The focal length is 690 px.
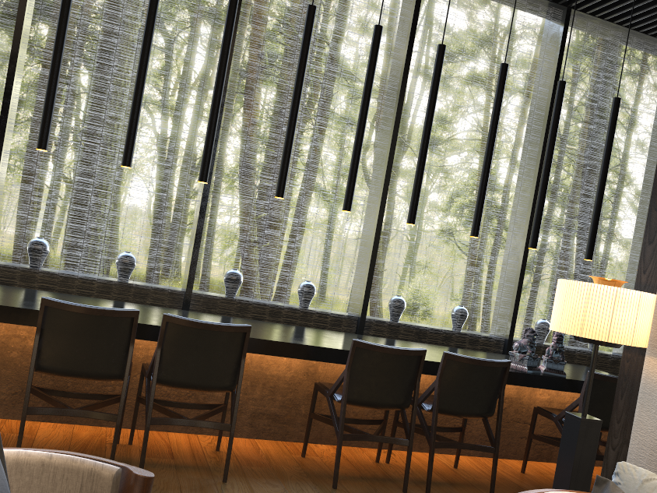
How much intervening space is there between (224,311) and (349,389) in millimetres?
2044

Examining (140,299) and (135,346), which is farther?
(140,299)

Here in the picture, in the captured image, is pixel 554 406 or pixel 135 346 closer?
pixel 135 346

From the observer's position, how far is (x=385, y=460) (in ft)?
14.5

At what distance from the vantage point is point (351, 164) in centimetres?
465

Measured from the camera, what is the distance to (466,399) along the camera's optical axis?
161 inches

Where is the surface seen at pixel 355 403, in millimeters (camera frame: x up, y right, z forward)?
(-897, 154, 3916)

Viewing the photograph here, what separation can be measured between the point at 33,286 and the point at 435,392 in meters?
3.15

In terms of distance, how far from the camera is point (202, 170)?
4350mm

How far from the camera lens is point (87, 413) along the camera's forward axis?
136 inches

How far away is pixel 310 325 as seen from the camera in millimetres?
5881

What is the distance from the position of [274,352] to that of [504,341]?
304 centimetres

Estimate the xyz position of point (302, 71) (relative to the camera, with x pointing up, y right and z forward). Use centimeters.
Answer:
(113, -17, 451)

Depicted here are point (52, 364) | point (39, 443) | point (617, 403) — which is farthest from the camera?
point (39, 443)

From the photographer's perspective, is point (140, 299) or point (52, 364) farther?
point (140, 299)

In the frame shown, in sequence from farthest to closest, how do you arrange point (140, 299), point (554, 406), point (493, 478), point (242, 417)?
point (140, 299)
point (554, 406)
point (242, 417)
point (493, 478)

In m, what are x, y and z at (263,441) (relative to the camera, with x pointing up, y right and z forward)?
(-1.27, -0.42, 4.46)

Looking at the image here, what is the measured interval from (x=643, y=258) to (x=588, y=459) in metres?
0.88

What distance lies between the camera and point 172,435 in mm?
4258

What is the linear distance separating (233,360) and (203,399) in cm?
84

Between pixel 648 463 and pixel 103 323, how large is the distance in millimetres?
2549

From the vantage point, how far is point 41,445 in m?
3.68

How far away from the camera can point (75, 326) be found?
11.2ft
